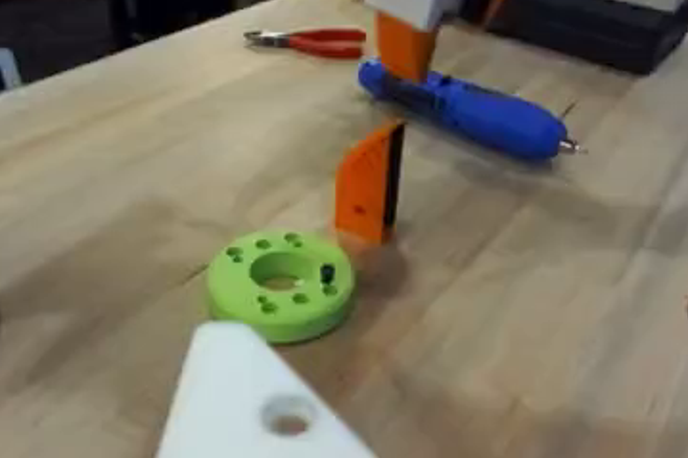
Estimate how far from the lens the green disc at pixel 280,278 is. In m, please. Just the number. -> 0.440
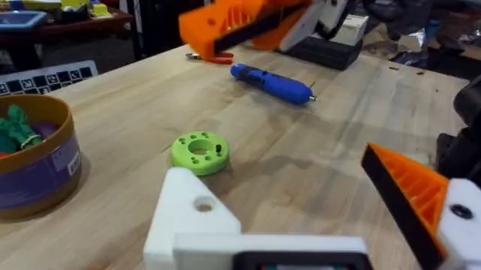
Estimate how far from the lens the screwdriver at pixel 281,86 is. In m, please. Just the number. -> 0.584
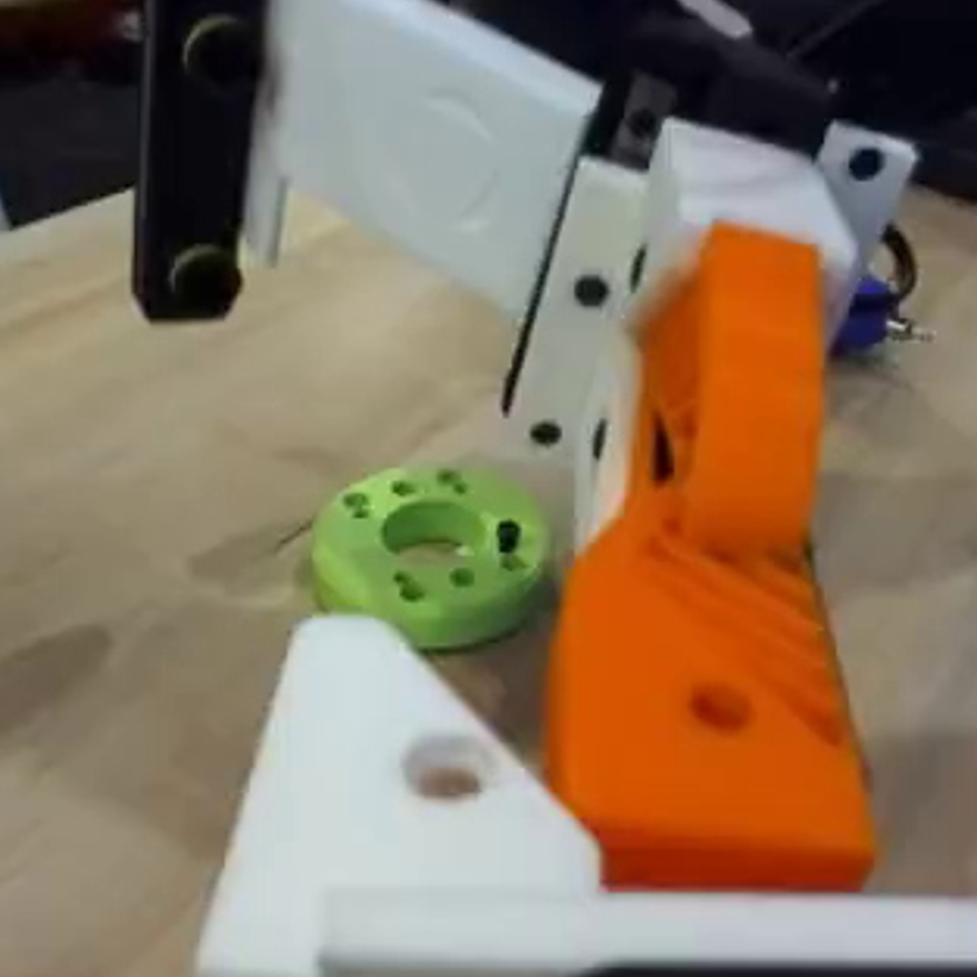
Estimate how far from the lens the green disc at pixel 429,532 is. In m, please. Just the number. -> 0.439
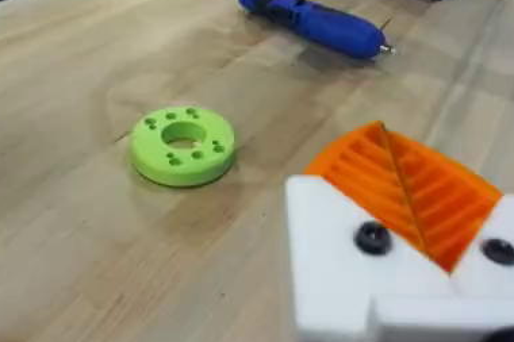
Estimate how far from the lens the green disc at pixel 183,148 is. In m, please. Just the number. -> 0.430
